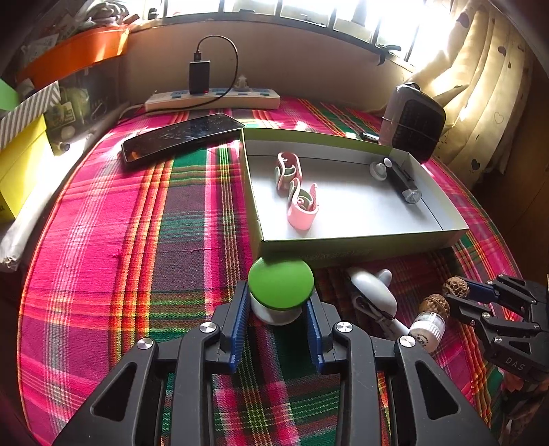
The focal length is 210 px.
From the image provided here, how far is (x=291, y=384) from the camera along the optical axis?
97mm

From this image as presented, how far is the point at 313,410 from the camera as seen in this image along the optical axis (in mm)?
87

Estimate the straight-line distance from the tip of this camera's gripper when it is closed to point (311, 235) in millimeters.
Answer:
56

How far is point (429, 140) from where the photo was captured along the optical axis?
0.27 meters

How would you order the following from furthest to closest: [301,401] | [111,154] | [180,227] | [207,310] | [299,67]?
1. [299,67]
2. [111,154]
3. [180,227]
4. [207,310]
5. [301,401]

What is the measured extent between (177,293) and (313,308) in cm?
8.5

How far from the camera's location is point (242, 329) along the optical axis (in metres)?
0.09

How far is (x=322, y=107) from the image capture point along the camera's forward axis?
1.418 ft

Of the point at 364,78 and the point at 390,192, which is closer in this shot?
the point at 390,192

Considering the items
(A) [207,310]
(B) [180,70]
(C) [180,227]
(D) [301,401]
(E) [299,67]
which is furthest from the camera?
(E) [299,67]

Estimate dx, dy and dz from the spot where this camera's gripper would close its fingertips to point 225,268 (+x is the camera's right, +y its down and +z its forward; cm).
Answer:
(-3.2, -1.1, 0.8)

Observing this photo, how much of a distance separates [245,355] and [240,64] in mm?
557

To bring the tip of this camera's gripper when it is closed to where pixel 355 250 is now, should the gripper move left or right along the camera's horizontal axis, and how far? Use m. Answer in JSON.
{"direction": "right", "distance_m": 0.054}

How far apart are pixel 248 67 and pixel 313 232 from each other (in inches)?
18.61

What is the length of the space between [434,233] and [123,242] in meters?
0.26

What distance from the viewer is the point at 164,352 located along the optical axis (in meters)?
0.07

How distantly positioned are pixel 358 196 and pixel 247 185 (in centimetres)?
12.4

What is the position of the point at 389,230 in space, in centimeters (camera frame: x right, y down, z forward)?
(11.4, -0.3, 18.6)

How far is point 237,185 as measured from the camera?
7.56 inches

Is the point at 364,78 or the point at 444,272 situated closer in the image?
the point at 444,272

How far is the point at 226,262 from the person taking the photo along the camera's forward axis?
0.463ft

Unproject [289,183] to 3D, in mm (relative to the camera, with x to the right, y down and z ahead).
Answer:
(13, -45, 188)

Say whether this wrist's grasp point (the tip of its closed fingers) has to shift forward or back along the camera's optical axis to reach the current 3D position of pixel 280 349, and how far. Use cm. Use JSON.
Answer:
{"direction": "back", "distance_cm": 2.0}

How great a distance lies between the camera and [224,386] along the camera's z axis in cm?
9.1

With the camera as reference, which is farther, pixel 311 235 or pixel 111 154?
pixel 111 154

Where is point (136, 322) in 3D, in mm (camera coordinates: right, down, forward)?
(-86, 55, 102)

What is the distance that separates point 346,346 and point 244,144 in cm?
17.3
